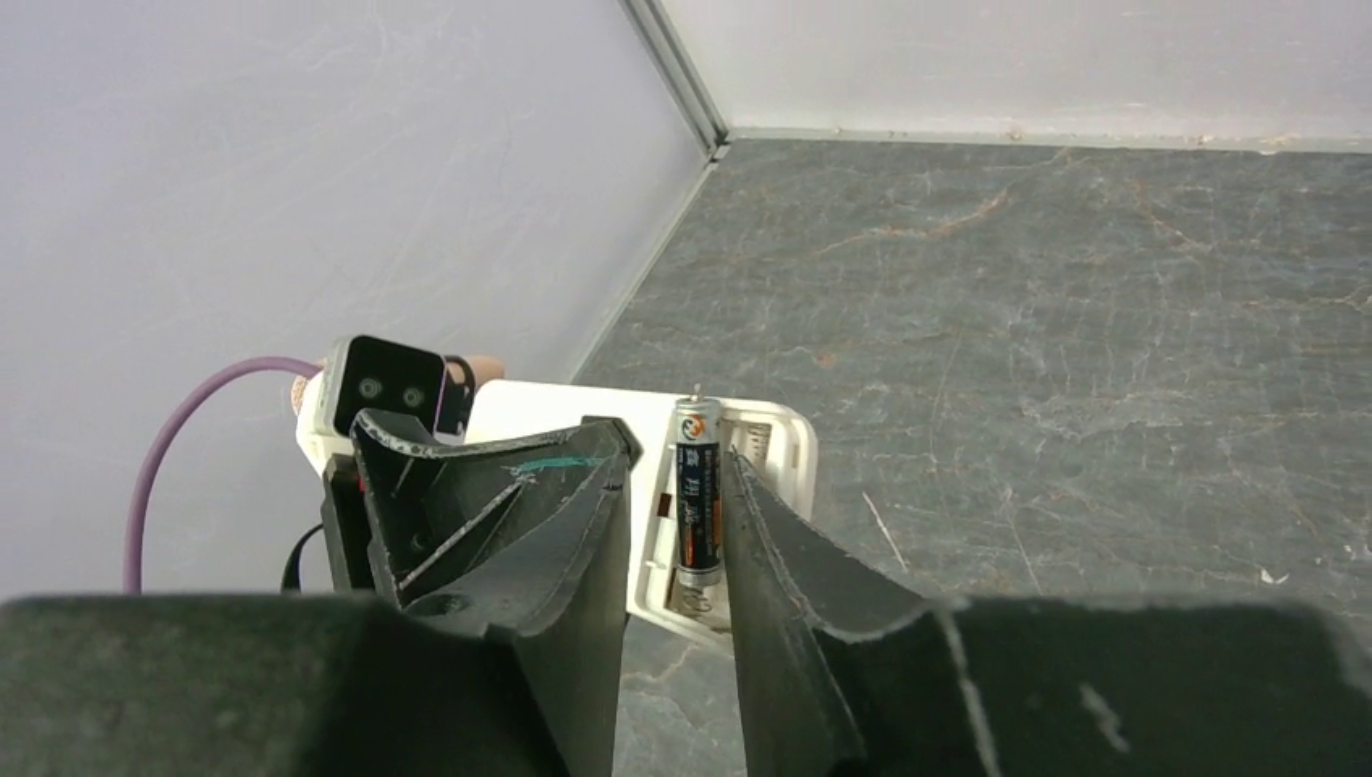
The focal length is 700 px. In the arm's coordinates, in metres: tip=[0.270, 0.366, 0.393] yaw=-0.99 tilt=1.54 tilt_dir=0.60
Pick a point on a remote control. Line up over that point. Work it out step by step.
Remote control: at (780, 444)
Where the gripper would land: (690, 485)
Error right in the picture ≈ 0.021 m
Error up in the picture ≈ 0.004 m
Picture right, in the arm's axes = (cos(yaw), sin(yaw)) = (cos(-0.99), sin(-0.99)) = (0.549, -0.836)
Picture up, in the arm's axes = (-sin(yaw), cos(yaw)) = (0.836, 0.549)
Move = error right · picture right + error up · picture up = 0.021 · (0.549, -0.836) + 0.004 · (0.836, 0.549) = (0.015, -0.015) m
New position = tip + move = (0.270, 0.366) + (0.015, -0.015) = (0.285, 0.351) m
Distance to move = √(0.015² + (-0.015)²) = 0.021 m
Already lined up (within 0.02 m)? 0.021 ≥ 0.02, so no
